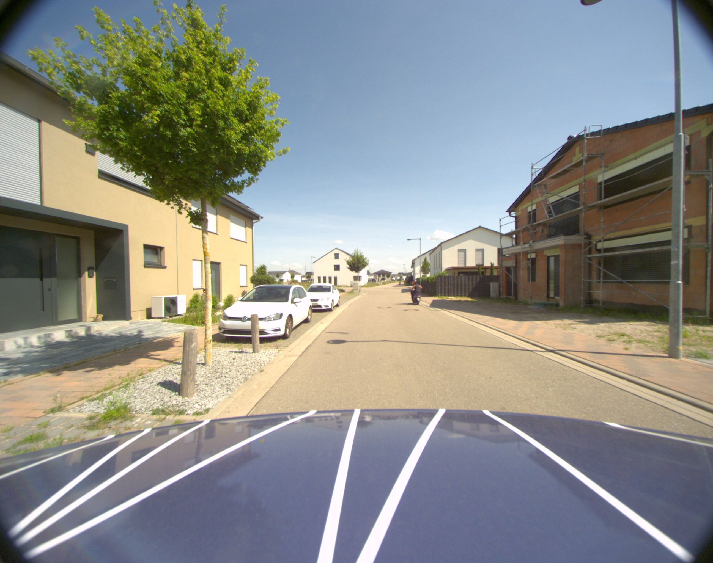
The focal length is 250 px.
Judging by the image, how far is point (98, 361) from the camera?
5.22 meters

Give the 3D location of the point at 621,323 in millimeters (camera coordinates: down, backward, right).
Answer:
(1227, -7806, 8232)

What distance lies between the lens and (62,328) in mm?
6682

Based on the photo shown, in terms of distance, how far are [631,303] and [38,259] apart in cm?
1829

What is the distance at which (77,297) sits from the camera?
712 centimetres

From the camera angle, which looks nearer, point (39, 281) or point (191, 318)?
point (39, 281)

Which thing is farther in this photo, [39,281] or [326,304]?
[326,304]

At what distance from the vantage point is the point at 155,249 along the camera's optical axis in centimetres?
954

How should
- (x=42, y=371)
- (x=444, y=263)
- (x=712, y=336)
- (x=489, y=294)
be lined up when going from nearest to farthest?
(x=42, y=371) < (x=712, y=336) < (x=489, y=294) < (x=444, y=263)

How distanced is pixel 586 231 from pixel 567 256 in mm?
1414

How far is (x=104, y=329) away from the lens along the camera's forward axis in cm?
689

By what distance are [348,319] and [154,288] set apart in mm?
7600

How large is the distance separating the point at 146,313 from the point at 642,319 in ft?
57.3

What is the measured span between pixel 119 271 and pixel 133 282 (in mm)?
1584

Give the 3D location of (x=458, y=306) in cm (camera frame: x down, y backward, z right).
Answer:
(130, -1474, 592)

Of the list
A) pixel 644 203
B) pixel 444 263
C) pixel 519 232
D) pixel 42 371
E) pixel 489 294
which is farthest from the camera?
pixel 444 263

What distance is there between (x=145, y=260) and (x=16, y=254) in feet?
11.4

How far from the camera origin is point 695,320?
279 inches

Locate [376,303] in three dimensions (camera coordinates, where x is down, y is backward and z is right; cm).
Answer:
(144, -1889, 142)

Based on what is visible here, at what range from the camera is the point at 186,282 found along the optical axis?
36.2 feet

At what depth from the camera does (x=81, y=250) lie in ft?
23.2

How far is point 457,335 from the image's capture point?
7.36m

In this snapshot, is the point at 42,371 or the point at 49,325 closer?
the point at 42,371
